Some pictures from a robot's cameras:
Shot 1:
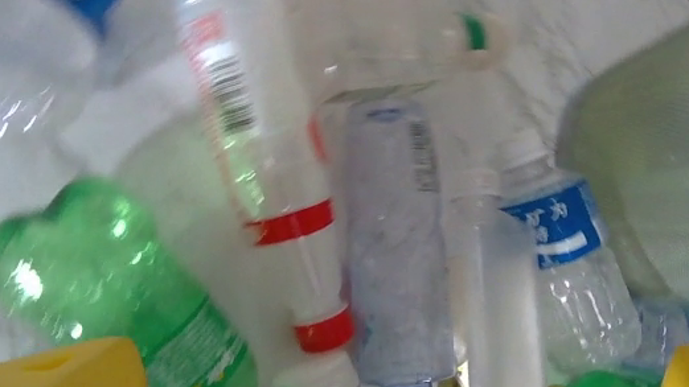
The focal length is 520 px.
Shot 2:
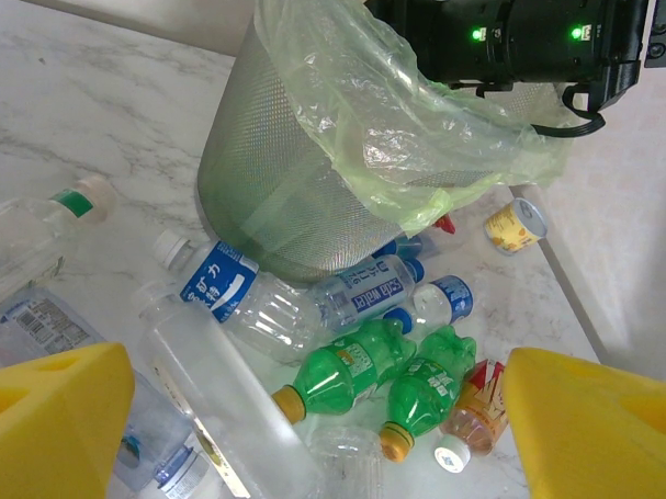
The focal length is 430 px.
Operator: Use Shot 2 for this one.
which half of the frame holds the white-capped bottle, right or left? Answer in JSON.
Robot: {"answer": "left"}
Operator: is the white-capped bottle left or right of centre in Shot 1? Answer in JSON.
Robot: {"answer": "left"}
